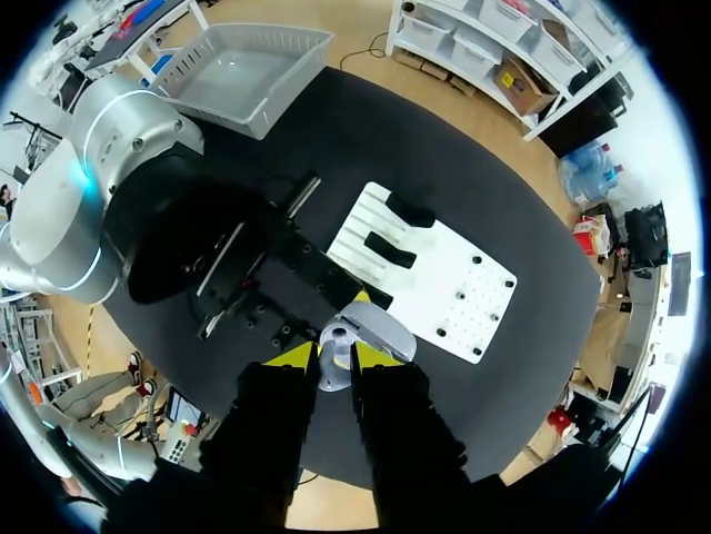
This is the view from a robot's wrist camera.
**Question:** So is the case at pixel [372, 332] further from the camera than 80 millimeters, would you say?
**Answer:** yes

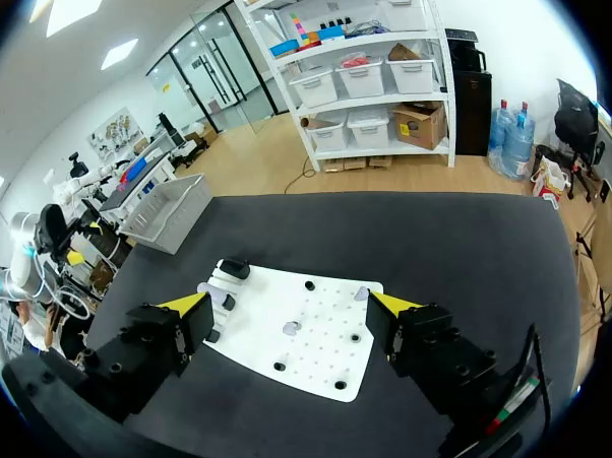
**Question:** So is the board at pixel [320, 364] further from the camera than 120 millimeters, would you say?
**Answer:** yes

